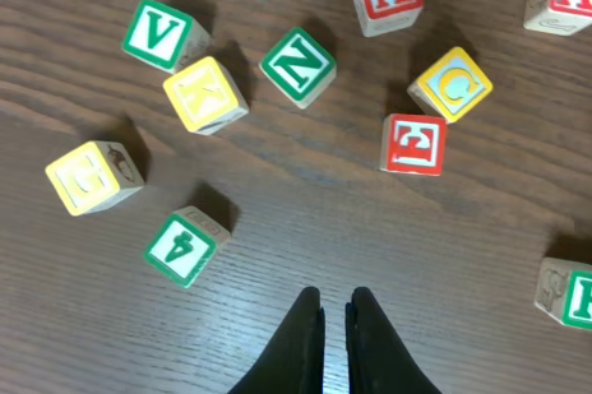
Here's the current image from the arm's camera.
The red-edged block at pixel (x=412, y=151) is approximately 3.1 cm in width.
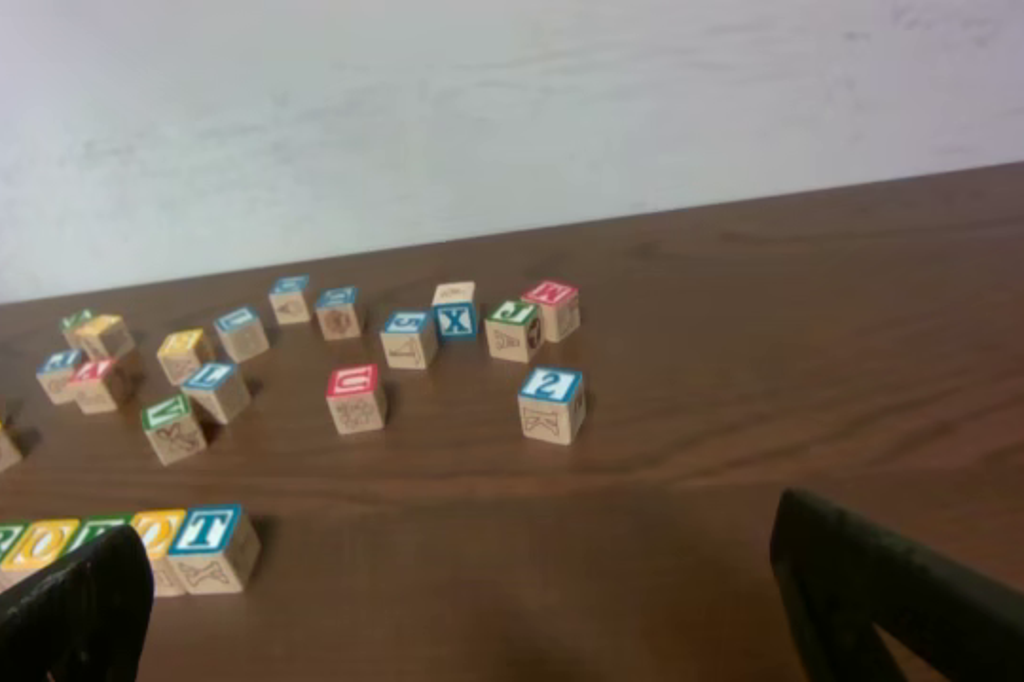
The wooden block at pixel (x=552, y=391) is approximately 3.6 cm in width.
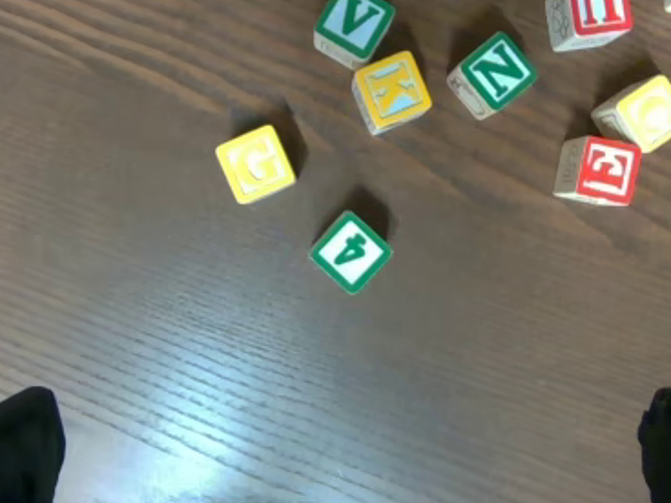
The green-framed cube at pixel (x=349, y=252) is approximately 3.1 cm in width.
